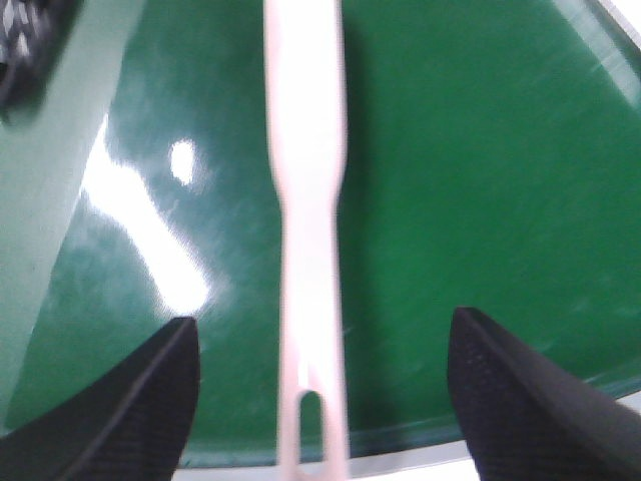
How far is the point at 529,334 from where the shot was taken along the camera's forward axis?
0.284m

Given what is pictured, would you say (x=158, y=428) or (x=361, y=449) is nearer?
(x=158, y=428)

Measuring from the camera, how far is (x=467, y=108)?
1.034 ft

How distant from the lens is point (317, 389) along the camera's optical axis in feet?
0.650

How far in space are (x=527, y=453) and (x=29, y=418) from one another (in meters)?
0.270

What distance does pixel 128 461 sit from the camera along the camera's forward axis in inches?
3.30

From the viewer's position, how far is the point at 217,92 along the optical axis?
0.314m

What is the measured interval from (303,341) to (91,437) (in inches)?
5.45

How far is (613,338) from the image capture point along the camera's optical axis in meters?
0.284

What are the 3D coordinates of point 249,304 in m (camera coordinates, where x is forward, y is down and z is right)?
(0.283, 0.046, -0.041)

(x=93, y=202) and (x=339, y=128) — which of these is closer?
(x=339, y=128)

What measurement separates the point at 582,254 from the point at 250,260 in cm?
19.5

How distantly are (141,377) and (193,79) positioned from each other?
0.850ft

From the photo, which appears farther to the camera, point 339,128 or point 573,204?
point 573,204

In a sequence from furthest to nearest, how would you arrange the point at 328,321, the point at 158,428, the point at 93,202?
the point at 93,202
the point at 328,321
the point at 158,428

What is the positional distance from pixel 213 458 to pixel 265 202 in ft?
0.460

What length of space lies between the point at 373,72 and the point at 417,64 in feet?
0.096

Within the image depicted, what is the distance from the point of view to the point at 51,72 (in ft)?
1.022

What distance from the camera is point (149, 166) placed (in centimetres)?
29.9

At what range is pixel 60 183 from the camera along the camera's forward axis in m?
0.297

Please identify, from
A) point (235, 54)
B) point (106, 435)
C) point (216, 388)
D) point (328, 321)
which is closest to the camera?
point (106, 435)

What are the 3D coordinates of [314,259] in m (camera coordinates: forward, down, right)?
(0.223, 0.016, -0.003)

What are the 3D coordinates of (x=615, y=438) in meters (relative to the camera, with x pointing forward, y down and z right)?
(0.066, 0.028, 0.039)
